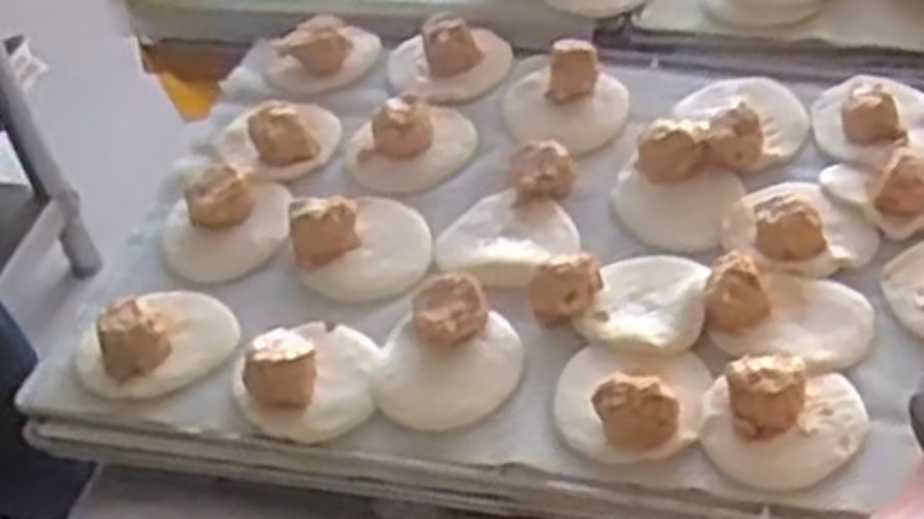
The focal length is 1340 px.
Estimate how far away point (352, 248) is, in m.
0.826
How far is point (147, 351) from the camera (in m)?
0.776
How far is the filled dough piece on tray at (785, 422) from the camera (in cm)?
72.3
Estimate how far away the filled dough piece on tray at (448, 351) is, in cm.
77.1
